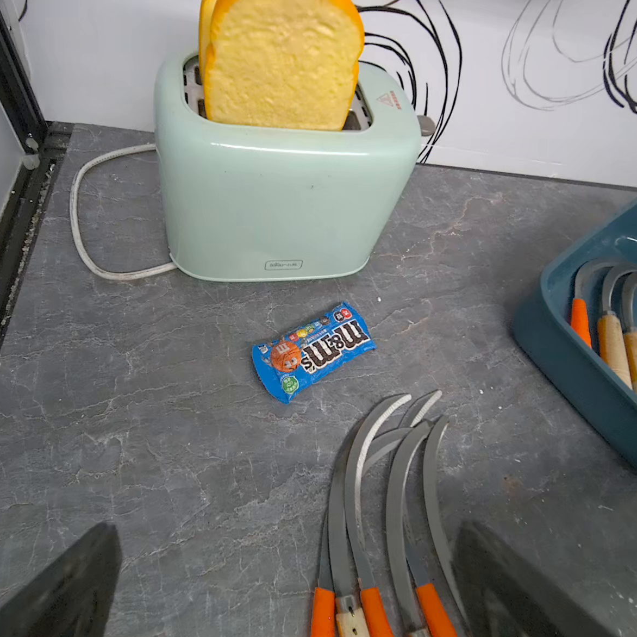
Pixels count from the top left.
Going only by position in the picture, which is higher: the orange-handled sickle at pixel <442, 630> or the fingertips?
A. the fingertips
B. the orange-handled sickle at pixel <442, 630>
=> A.
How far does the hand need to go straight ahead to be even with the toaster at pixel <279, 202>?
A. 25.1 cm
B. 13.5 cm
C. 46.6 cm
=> A.
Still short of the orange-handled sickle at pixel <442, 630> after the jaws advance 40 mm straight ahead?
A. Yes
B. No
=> A.
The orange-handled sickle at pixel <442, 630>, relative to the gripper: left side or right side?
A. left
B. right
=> B.
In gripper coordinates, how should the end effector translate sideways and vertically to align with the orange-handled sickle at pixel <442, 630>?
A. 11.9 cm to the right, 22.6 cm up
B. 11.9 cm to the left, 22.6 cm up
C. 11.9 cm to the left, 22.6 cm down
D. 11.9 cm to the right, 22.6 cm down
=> D.
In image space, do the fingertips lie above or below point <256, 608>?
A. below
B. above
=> B.
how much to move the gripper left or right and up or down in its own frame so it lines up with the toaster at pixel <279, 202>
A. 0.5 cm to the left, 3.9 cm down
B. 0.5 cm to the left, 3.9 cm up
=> B.
